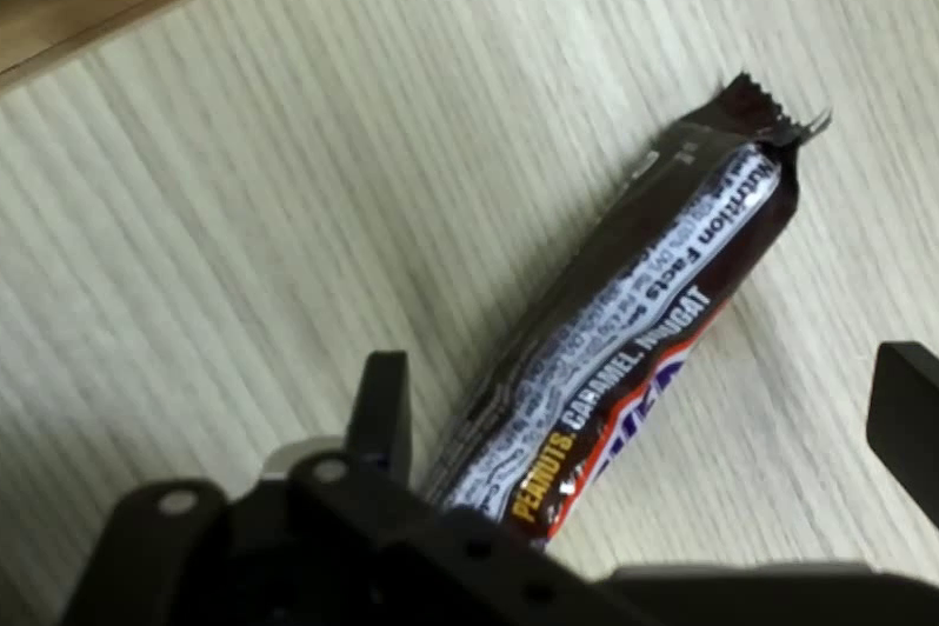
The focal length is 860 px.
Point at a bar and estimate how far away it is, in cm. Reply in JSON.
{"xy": [618, 321], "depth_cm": 16.0}
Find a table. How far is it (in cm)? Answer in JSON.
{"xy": [107, 245], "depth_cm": 17.3}
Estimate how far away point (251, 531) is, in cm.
10.9
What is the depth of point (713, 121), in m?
0.17
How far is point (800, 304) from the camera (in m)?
0.19
